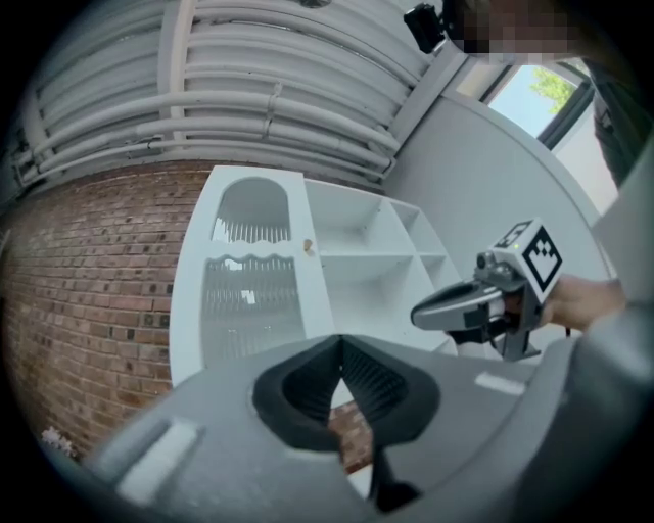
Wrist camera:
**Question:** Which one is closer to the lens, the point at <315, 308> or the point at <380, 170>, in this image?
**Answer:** the point at <315, 308>

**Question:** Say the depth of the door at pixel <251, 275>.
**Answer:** ~303 mm

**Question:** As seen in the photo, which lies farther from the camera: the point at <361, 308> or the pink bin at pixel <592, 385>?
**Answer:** No pink bin in view, so I can't say.

